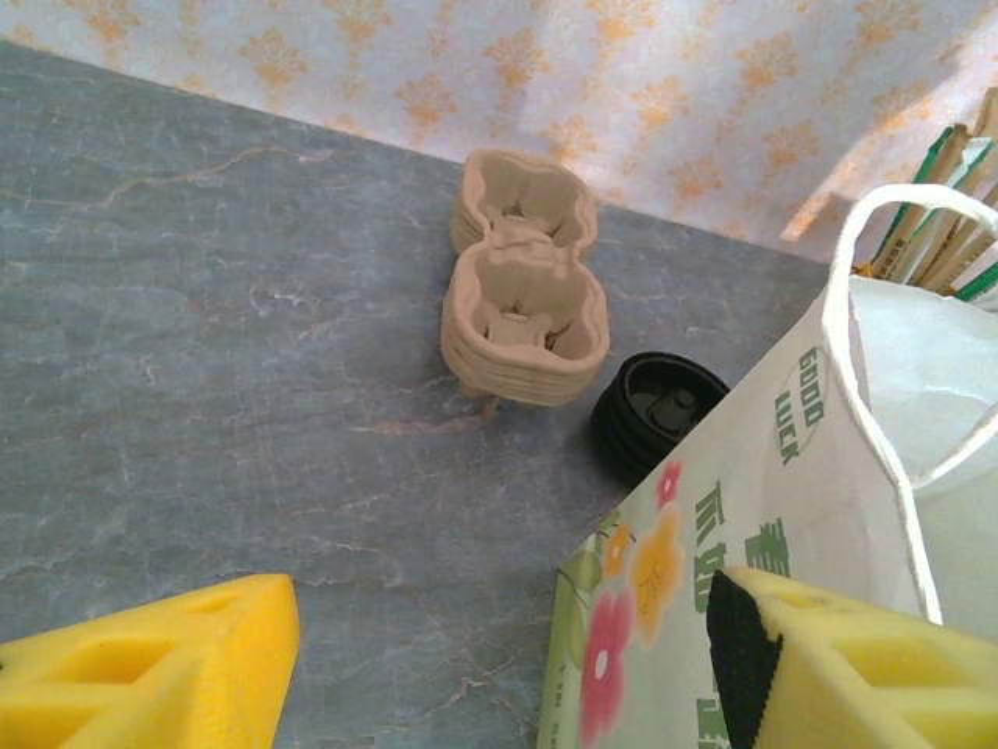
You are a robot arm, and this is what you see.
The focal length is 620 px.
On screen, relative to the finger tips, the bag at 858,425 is higher.
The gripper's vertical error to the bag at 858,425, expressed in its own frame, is 22 millimeters up.
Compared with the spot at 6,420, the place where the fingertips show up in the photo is lower.
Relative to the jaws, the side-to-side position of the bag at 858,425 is 58 millimeters right.
